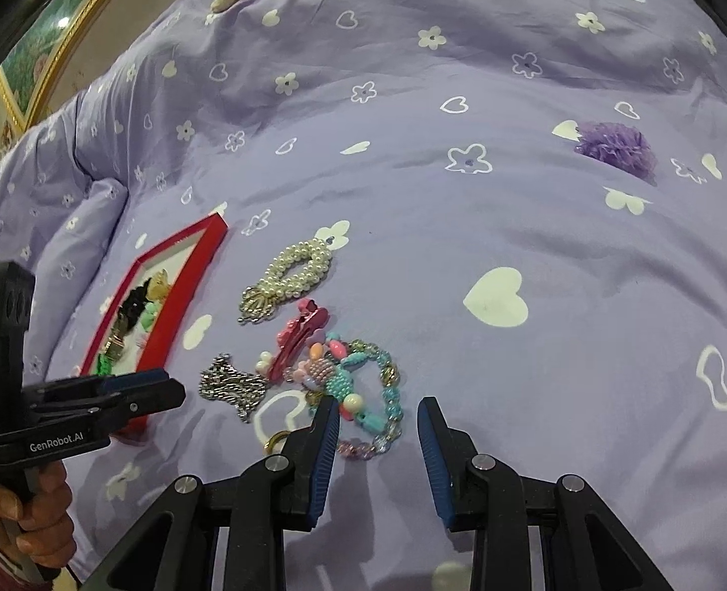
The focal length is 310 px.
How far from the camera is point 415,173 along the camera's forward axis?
26.5 centimetres

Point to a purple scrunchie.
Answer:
(615,149)

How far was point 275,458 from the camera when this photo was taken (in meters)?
0.08

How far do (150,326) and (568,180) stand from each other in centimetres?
43.2

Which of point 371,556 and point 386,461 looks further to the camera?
point 386,461

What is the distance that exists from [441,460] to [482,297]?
108 millimetres

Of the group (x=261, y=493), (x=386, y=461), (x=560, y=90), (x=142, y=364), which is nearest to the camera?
(x=261, y=493)

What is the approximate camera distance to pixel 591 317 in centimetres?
13.0

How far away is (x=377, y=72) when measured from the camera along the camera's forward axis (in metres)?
0.39

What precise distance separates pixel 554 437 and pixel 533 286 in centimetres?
8.5

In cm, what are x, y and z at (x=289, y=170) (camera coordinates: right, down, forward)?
(-9.7, -16.5, 37.6)

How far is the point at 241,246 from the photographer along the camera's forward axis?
1.067 feet

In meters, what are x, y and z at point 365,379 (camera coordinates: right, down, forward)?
(0.001, 0.045, 0.160)

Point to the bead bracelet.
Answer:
(367,392)

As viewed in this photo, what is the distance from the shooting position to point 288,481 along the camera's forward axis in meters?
0.07

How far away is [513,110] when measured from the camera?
286mm

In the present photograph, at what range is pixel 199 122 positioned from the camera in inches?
18.77

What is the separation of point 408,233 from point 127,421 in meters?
0.22

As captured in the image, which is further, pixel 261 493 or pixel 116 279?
pixel 116 279
